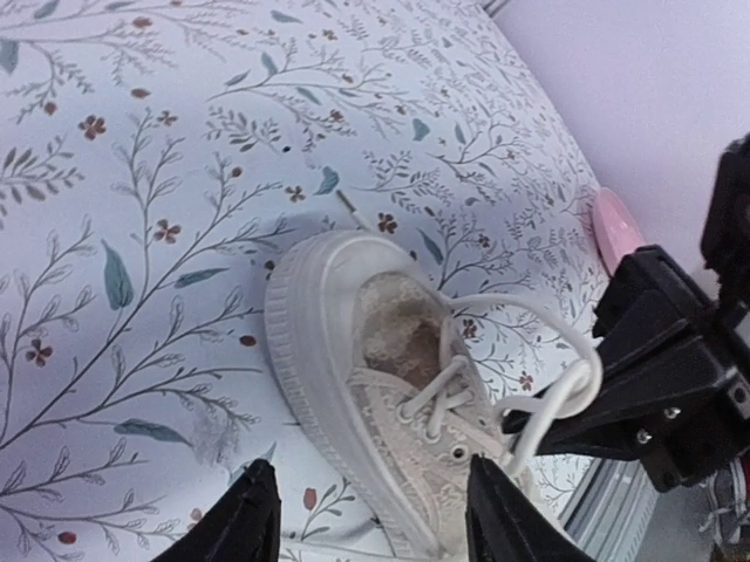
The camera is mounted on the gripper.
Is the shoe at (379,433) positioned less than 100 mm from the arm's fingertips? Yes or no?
Yes.
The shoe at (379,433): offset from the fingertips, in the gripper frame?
Right by 2 mm, down by 39 mm, forward by 51 mm.
